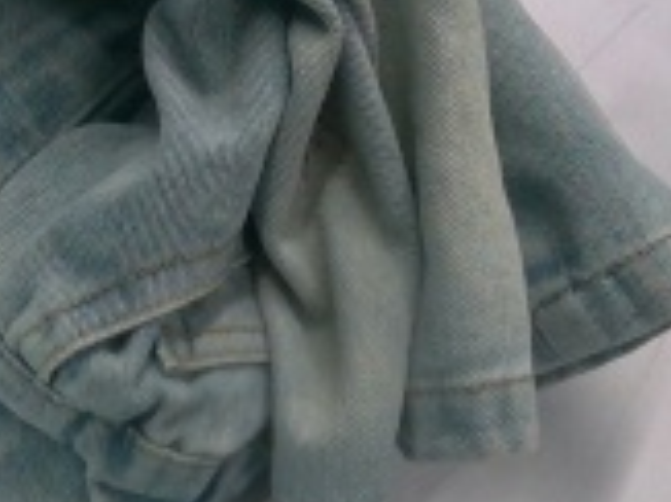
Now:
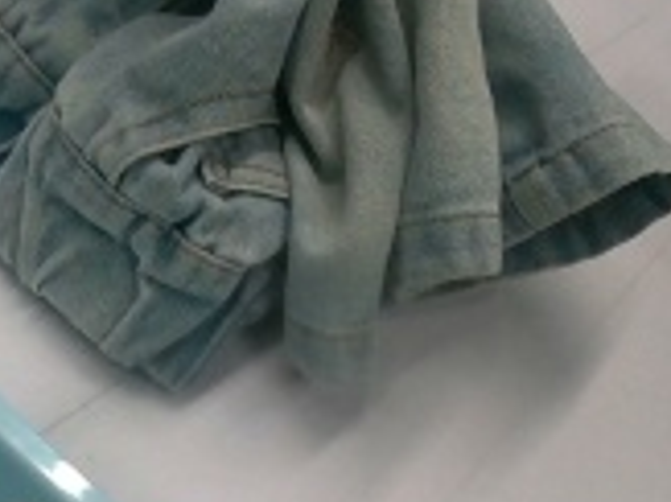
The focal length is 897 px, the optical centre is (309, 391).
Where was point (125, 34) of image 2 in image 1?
[46, 162]
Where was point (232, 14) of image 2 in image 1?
[180, 159]
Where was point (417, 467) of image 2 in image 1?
out of view
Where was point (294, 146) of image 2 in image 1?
[270, 289]
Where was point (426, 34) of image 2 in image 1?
[430, 154]
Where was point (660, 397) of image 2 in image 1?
out of view
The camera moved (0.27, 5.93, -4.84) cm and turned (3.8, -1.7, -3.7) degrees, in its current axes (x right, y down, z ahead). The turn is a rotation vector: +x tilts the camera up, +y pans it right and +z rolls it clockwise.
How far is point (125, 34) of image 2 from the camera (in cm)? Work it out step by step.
Same point in image 1: (46, 162)
Lens distortion: small
Corrected for the turn = (46, 162) rotated by (-3.8, 1.7, 3.7) degrees = (91, 211)
Shift in y = 211 − 34 = 177 px
Pixels from centre = 211 − 391 = -180 px
Depth = (focal length × move down − pixels from centre × move ahead) ÷ shift = (897 × 5.93 − (-180) × (-4.84)) ÷ 177 = (5319.21 − 871.2) ÷ 177 = 4448.01 ÷ 177 = 25.1 cm
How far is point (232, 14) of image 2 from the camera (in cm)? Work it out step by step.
Same point in image 1: (180, 159)
Lens distortion: small
Corrected for the turn = (180, 159) rotated by (-3.8, 1.7, 3.7) degrees = (222, 215)
Shift in y = 215 − 14 = 201 px
Pixels from centre = 215 − 391 = -176 px
Depth = (focal length × move down − pixels from centre × move ahead) ÷ shift = (897 × 5.93 − (-176) × (-4.84)) ÷ 201 = (5319.21 − 851.84) ÷ 201 = 4467.37 ÷ 201 = 22.2 cm
